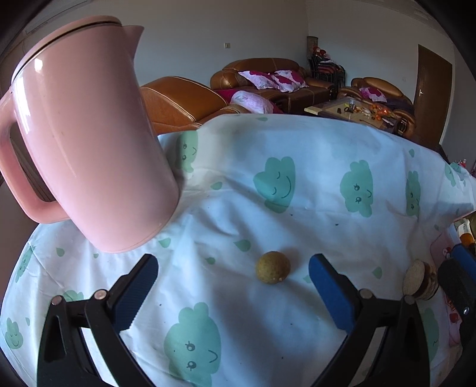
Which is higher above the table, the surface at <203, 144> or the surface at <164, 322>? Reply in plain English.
The surface at <203, 144> is higher.
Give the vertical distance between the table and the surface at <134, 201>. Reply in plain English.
Its height is 3.3 centimeters.
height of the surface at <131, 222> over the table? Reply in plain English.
It's 1.9 centimeters up.
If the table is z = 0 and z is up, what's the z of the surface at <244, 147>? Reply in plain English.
It's 3.1 centimeters up.
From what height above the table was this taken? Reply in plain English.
It's 13.5 centimeters up.
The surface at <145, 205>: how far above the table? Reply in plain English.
Its height is 2.3 centimeters.
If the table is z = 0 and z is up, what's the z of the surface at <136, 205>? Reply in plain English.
It's 2.9 centimeters up.
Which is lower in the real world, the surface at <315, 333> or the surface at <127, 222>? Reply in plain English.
The surface at <315, 333> is lower.
